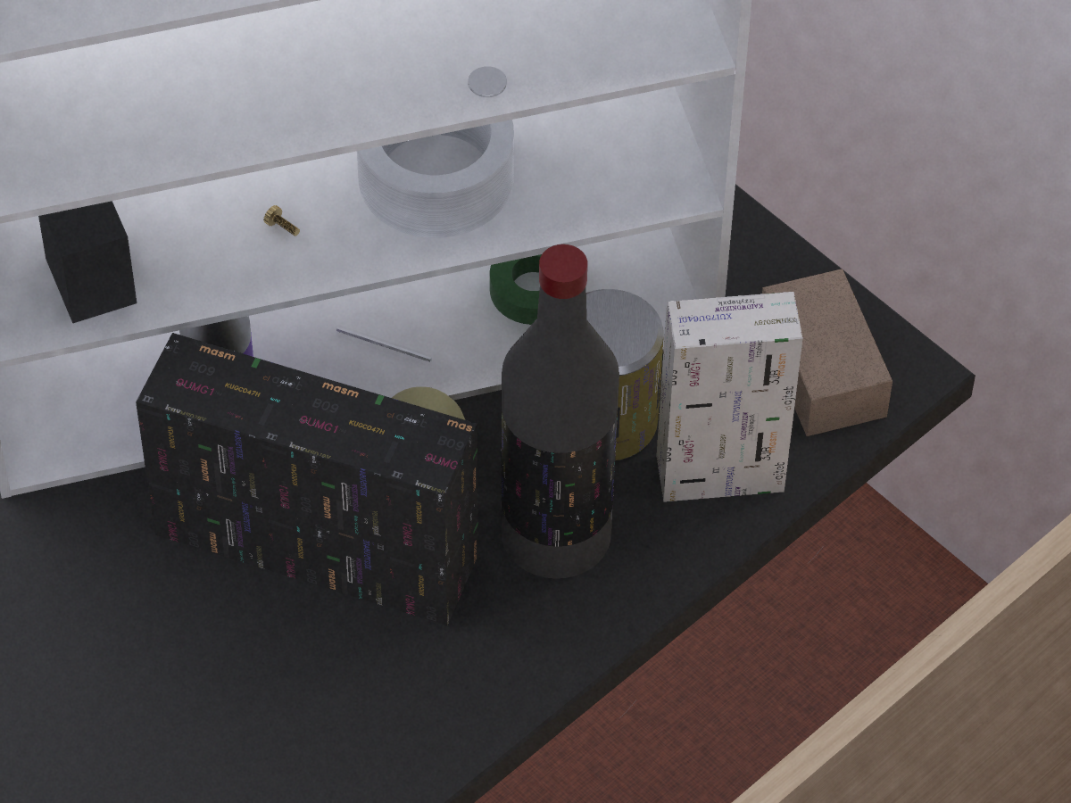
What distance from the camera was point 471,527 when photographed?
2.309 m

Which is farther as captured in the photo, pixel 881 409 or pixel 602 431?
pixel 881 409

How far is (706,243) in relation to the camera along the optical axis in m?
2.414

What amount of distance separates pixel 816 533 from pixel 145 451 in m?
1.178

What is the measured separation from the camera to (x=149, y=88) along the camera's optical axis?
86.92 inches

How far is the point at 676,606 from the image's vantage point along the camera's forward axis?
2.336 metres

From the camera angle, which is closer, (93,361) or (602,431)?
(602,431)

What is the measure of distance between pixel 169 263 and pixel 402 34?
0.228 m

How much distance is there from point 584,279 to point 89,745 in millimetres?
465

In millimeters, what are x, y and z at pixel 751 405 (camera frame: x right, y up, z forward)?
(144, -3, 2303)

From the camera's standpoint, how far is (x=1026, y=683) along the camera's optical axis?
2356mm

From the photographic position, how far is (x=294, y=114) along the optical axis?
2.196m

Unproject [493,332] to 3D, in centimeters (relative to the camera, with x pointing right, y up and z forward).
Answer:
(-3.0, 5.0, 246.2)

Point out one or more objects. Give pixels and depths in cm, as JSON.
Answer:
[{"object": "box", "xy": [727, 395], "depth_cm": 229.0}]

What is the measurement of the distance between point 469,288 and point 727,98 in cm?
30.7

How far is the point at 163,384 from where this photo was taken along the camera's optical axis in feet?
7.367

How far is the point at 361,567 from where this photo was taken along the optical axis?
2303 mm

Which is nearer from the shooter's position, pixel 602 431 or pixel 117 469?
pixel 602 431
